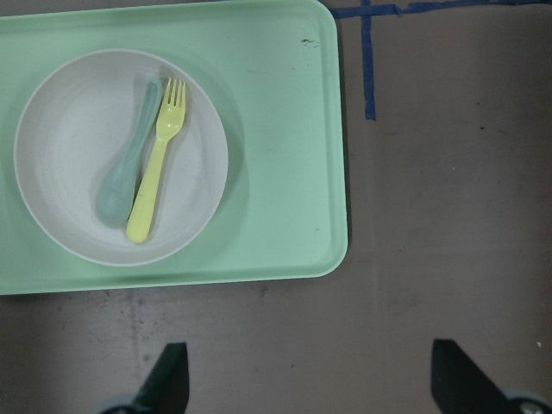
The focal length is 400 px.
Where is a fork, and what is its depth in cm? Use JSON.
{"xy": [169, 124], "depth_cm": 36.8}
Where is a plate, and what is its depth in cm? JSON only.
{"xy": [79, 116], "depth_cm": 37.5}
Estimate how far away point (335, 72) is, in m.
0.377
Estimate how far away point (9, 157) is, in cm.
38.1
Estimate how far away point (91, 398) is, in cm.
39.7
